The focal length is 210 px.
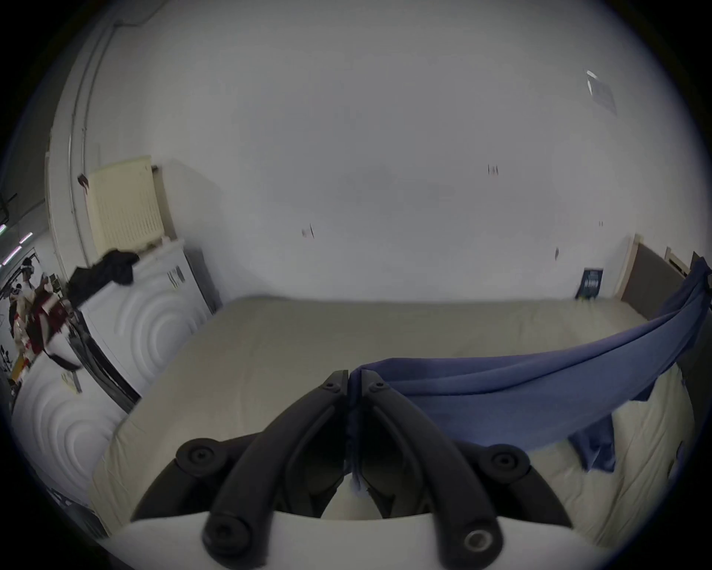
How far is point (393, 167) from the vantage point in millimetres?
570

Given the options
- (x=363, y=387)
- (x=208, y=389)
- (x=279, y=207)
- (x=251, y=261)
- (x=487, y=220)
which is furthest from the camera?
(x=251, y=261)

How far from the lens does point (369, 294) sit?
811 mm

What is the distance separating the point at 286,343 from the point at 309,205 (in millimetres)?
461

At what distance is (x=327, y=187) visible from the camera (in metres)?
0.640

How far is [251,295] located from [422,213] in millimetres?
781

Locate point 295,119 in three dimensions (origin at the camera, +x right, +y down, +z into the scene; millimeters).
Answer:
(-202, -550, 533)

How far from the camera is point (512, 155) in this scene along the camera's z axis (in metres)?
0.459

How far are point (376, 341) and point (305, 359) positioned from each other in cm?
20.4

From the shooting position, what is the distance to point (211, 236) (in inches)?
32.41

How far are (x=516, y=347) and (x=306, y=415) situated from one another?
2.027 ft

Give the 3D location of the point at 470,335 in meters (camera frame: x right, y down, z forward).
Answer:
(0.328, 0.143, 0.542)

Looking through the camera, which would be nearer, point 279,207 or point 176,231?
point 279,207

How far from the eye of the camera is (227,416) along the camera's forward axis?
37.4 centimetres

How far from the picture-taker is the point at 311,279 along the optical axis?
82.8 cm

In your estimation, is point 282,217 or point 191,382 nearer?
point 191,382

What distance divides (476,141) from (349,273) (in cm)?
63.2

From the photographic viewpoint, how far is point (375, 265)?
0.747m

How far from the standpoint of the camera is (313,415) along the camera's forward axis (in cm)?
7.0

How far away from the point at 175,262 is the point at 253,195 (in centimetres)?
46.3

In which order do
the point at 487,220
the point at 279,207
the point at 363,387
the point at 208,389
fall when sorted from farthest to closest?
the point at 279,207, the point at 487,220, the point at 208,389, the point at 363,387

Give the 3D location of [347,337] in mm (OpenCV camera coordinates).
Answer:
(-27, 152, 607)
